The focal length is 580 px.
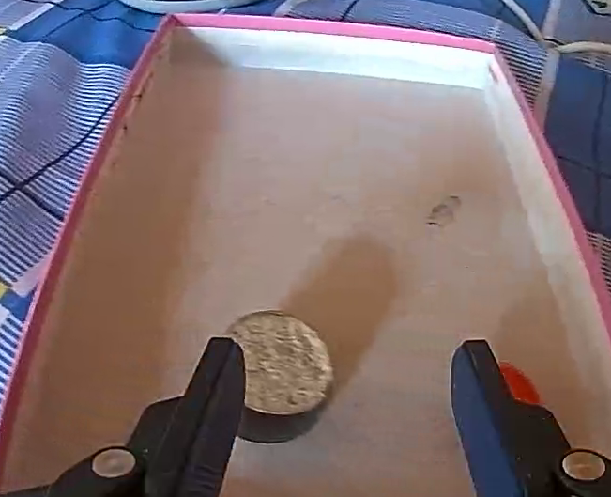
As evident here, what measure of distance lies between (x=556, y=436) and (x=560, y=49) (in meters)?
0.32

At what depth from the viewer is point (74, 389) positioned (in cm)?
16.9

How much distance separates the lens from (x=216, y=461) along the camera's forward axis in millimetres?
93

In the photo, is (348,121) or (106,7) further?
(106,7)

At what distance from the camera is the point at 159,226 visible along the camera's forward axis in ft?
0.73

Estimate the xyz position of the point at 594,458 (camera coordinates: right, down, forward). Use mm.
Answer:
(43, 33, 75)

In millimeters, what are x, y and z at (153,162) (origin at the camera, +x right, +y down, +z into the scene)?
(-66, -37, 242)

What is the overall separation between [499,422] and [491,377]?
0.01 metres

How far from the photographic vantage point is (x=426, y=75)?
302 millimetres

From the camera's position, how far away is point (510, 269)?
22.3 cm

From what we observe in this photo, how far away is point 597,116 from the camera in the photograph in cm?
30.5

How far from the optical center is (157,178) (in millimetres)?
238

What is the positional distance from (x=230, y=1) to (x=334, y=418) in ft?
0.92

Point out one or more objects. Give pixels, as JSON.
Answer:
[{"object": "red tomato", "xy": [517, 383]}, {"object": "pink-rimmed tray", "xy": [548, 148]}]

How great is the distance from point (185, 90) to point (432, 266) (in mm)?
153

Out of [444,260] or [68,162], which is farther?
[68,162]

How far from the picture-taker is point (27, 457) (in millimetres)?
144

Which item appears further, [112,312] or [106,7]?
[106,7]
